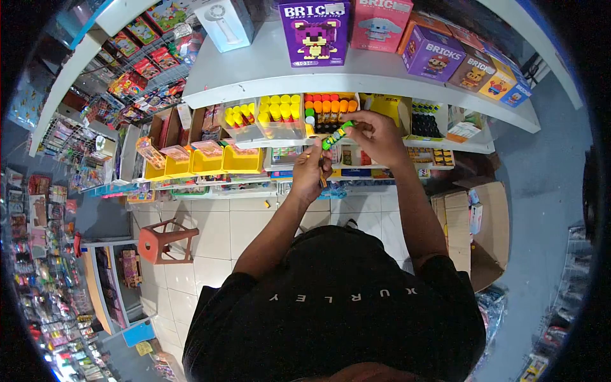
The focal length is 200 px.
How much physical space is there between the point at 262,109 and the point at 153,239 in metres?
1.32

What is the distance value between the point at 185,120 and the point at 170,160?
0.23m

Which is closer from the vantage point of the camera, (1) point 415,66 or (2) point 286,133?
(1) point 415,66

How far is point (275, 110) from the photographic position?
1.365 feet

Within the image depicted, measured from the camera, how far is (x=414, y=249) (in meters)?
0.35

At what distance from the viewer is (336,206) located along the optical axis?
1.46 meters

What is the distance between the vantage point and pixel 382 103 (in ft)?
1.59

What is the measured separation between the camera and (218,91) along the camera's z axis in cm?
27.1

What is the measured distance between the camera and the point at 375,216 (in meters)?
1.44

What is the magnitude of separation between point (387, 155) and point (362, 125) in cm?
8.5

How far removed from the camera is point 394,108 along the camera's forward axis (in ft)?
1.57

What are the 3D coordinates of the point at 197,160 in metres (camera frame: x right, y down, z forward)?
(-0.471, -0.158, 0.812)

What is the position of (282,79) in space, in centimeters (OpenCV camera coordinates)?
(-2.6, -17.2, 25.6)

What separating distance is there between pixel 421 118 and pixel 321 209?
106.8cm

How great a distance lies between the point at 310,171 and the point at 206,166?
0.63 metres

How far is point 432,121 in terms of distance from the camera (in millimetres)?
466

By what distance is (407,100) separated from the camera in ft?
1.36

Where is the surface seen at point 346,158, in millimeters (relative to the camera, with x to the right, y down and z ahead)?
(192, -146, 769)

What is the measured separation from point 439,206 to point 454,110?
602mm
